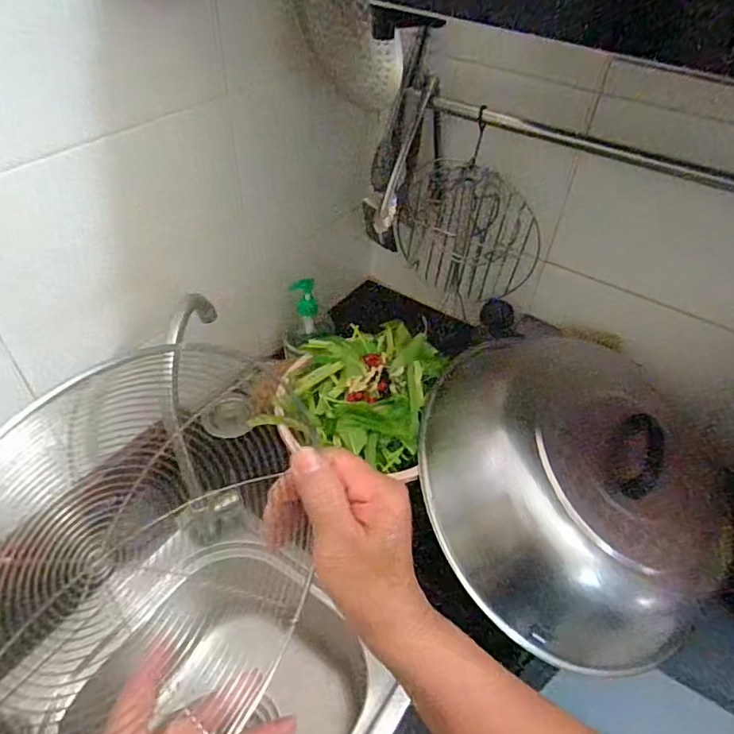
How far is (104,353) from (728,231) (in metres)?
0.777

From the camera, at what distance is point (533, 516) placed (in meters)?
0.565

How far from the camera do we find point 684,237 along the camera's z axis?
712 mm

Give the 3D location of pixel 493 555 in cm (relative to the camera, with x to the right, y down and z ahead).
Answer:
(13.6, 20.2, 56.9)

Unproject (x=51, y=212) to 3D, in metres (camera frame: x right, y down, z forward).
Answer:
(-0.301, -0.147, 0.507)

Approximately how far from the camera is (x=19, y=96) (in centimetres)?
44.6

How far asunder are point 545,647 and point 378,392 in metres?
0.324

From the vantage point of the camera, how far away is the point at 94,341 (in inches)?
23.73

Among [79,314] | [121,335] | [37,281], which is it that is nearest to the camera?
[37,281]

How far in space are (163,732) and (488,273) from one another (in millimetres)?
749

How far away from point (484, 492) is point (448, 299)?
431 mm

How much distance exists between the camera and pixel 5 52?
0.425 metres

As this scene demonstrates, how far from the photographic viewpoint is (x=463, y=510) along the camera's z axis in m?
0.583

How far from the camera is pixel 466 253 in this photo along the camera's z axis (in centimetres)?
86.2

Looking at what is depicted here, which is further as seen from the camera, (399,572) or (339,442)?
(339,442)

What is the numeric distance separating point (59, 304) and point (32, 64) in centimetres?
22.0

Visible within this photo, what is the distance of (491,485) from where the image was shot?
1.919ft

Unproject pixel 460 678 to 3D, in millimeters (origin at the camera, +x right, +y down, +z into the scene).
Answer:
(51, 170, 289)

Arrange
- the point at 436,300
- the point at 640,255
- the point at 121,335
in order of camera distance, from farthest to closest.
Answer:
the point at 436,300 > the point at 640,255 > the point at 121,335

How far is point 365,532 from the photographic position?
29.0cm

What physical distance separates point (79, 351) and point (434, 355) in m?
0.420

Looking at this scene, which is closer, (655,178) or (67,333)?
(67,333)

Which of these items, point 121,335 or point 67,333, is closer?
point 67,333
